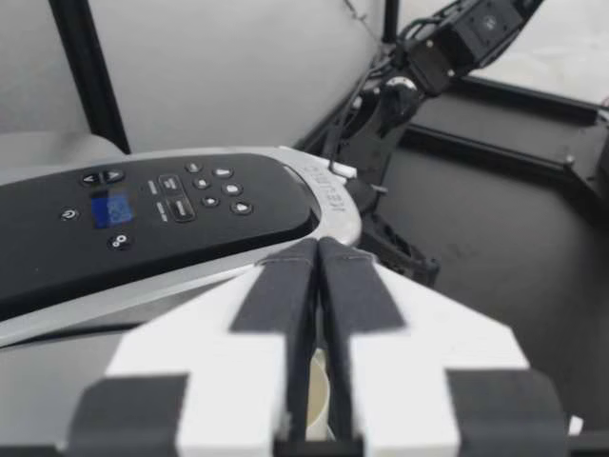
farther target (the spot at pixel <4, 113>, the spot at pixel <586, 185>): The spot at pixel <586, 185>
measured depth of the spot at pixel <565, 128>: 715 mm
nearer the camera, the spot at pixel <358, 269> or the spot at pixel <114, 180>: The spot at pixel <358, 269>
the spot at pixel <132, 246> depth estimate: 268 mm
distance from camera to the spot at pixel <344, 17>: 760 mm
